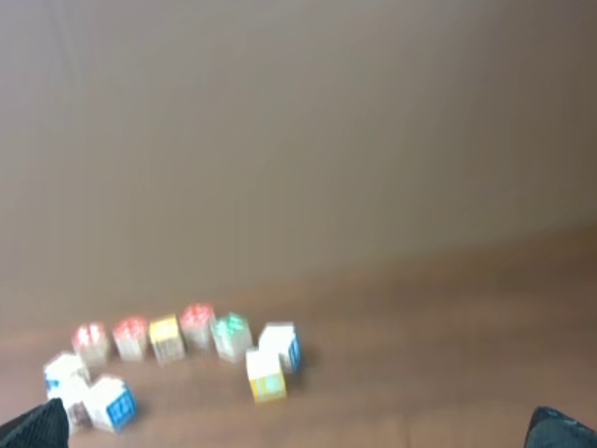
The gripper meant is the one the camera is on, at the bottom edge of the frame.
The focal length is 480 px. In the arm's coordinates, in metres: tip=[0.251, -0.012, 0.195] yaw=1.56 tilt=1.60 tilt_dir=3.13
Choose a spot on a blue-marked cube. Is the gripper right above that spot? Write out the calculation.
Blue-marked cube: pixel (277, 337)
Spot straight below the gripper: below the picture
Offset right in the picture ≈ -0.058 m
Offset up in the picture ≈ 0.328 m
Picture right, in the arm's axes = (cos(yaw), sin(yaw)) = (cos(1.56), sin(1.56)) = (0.011, 1.000)
Picture up, in the arm's axes = (-sin(yaw), cos(yaw)) = (-1.000, 0.011)
Move = offset right * picture right + offset up * picture up = -0.058 * (0.011, 1.000) + 0.328 * (-1.000, 0.011) = (-0.329, -0.054) m
New position = tip + move = (0.251, -0.012) + (-0.329, -0.054) = (-0.078, -0.066) m
Distance to move = sqrt((-0.329)^2 + (-0.054)^2) = 0.333 m
Lined up (within 0.02 m)? 0.333 >= 0.02, so no
